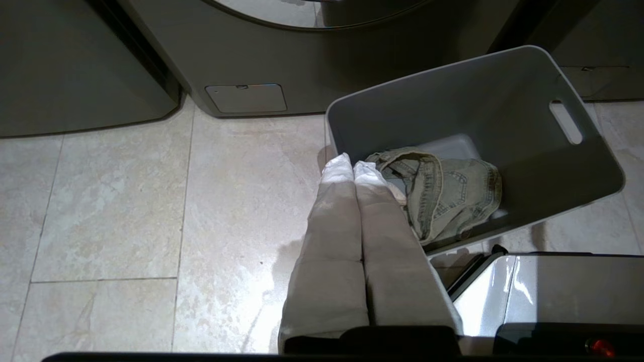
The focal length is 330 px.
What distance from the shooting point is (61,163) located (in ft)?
2.781

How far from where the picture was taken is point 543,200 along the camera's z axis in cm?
58.6

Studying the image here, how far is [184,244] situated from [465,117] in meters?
0.696

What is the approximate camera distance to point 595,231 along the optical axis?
74.1cm

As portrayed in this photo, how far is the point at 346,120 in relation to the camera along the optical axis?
56.6 cm

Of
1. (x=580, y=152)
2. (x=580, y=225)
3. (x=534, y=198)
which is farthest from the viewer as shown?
(x=580, y=225)

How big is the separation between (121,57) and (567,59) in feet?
2.857

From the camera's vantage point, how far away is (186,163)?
0.821m

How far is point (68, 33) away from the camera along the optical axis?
552mm

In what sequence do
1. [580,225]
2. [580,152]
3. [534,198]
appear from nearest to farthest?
[580,152]
[534,198]
[580,225]

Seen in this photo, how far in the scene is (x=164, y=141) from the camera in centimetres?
84.5

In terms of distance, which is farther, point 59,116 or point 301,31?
point 59,116

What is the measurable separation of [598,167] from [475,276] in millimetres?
247

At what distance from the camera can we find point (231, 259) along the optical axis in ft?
2.436

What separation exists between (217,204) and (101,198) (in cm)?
29.8

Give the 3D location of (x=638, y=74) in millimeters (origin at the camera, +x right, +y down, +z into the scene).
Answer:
(690, -239, 697)

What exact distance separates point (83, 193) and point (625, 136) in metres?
1.372

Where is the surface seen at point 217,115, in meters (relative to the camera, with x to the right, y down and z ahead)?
(-0.262, -0.178, 0.831)

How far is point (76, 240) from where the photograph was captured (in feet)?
2.570

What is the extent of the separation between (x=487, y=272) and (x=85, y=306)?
0.833 m

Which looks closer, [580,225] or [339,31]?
[339,31]

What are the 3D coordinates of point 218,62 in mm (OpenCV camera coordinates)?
(-196, -237, 629)

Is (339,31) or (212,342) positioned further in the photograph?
(212,342)
